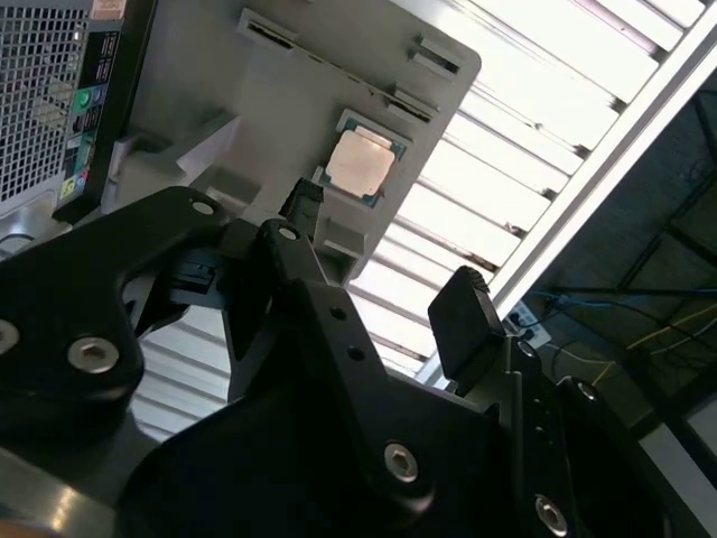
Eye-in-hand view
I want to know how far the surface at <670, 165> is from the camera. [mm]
1154 millimetres
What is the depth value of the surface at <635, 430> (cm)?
161.2 centimetres
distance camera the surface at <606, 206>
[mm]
1212 millimetres
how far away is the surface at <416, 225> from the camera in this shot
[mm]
379 millimetres
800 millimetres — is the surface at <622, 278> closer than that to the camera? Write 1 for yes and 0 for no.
0
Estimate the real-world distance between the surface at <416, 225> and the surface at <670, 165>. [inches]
44.1 inches
